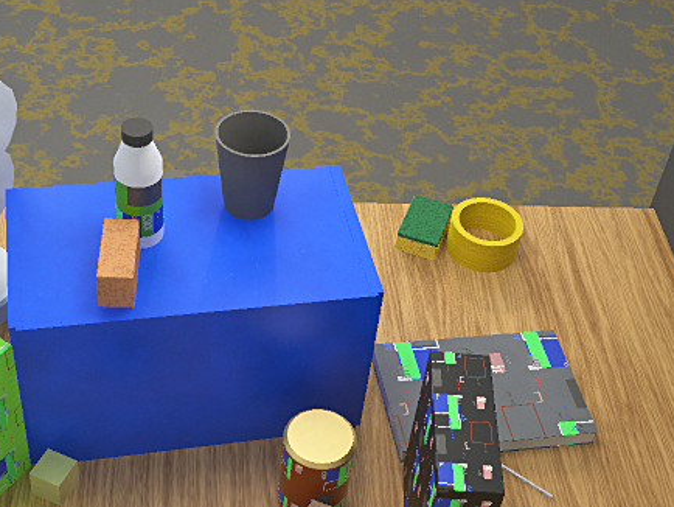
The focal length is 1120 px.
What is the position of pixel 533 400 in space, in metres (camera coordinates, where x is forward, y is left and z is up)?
(1.297, -0.227, -0.169)

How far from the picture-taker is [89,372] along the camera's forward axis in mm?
1105

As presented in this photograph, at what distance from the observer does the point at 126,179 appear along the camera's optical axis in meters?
1.07

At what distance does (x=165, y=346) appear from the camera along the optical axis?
3.617 ft

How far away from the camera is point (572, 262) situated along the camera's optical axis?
4.938 ft

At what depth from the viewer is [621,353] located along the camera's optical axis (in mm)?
1393

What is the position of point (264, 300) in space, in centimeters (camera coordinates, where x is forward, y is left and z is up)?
(110.0, 7.1, -4.7)

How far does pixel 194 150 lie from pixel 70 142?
0.30 m

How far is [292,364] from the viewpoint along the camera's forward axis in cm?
116.6

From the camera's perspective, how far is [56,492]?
3.750 feet

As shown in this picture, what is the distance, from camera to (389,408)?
1282 millimetres

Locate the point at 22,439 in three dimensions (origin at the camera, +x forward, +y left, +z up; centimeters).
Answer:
(114.8, 32.4, -19.1)

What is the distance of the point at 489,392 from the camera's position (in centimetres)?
106.9
